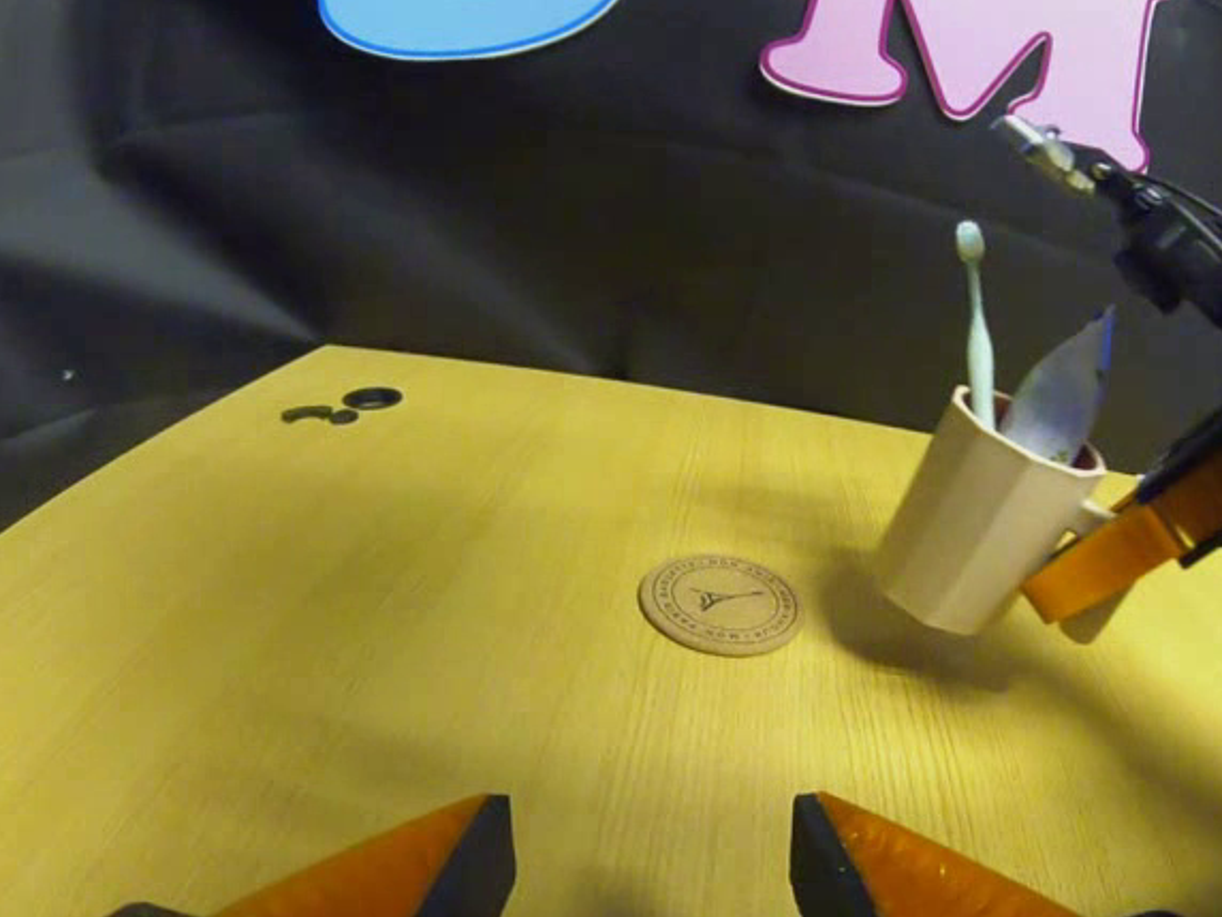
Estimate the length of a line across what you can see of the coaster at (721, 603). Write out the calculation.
Real span ≈ 8.8 cm
Edge pixels: (640, 591), (800, 618)
Span in the image = √((800 − 640)² + (618 − 591)²) = 162 px
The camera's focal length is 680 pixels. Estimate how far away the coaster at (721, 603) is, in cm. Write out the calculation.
Depth = focal length × real span ÷ span in the image = 680 × 8.8 ÷ 162 = 36.9 cm
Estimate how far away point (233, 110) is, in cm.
44.9
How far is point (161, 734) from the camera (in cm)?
21.2
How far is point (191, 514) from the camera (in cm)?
35.8
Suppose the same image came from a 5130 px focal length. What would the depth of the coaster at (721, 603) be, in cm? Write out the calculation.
Depth = focal length × real span ÷ span in the image = 5130 × 8.8 ÷ 162 = 278.7 cm
